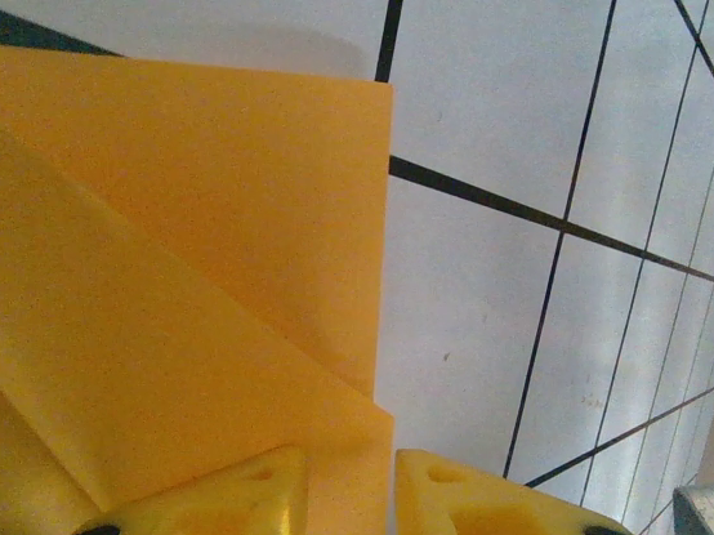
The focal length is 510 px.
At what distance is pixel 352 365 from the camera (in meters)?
0.102

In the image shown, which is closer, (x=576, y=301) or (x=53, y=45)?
(x=53, y=45)

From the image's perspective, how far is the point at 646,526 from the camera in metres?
0.397

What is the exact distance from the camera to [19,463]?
6.3 cm

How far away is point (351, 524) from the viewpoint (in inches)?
4.09

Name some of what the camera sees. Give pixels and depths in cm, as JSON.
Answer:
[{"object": "paper", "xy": [178, 271], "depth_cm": 7.1}]

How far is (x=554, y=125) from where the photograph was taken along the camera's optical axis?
0.156 metres

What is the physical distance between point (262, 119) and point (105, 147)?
0.079 feet

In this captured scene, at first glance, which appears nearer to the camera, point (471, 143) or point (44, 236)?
point (44, 236)

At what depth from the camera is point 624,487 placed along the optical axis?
315mm

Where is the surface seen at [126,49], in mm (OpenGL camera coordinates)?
(-30, 28, -66)

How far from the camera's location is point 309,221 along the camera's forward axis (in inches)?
3.48

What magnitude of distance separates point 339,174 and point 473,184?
0.051 m

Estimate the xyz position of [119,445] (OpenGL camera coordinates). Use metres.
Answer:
(-0.034, -0.025, -0.070)

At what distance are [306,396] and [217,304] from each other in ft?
0.082

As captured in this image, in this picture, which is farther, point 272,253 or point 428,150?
point 428,150

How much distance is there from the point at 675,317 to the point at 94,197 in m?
0.352

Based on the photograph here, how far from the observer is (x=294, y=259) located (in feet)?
0.287
